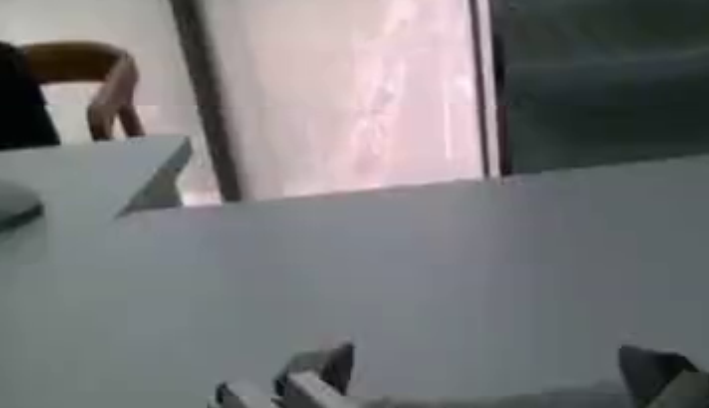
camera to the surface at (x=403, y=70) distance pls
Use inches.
64.1

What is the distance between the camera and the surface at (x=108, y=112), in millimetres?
1252

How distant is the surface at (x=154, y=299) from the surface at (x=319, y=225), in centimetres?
12.5

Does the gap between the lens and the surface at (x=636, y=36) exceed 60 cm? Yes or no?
yes

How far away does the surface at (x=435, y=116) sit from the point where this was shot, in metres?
1.665

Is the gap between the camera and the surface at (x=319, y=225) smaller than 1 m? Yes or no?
yes

